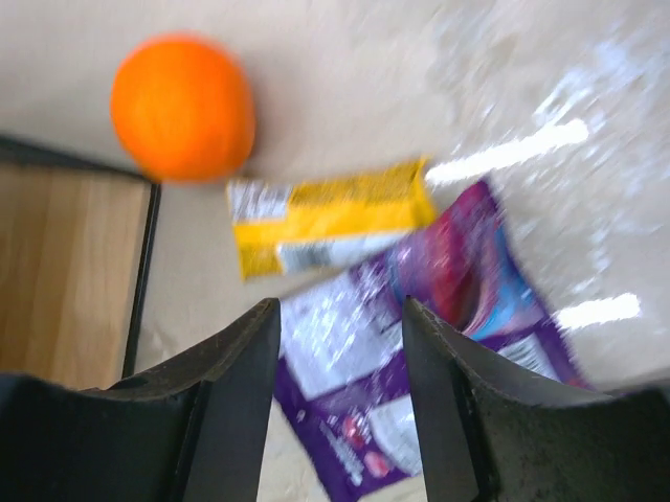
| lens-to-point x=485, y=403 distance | 6.4 cm. |
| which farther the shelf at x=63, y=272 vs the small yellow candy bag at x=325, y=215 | The shelf. |
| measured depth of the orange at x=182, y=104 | 19.4 cm. |
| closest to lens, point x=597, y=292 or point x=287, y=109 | Point x=597, y=292. |
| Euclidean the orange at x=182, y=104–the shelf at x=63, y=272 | 17.4 cm. |
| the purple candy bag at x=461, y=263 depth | 19.7 cm. |
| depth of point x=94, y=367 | 29.0 cm. |
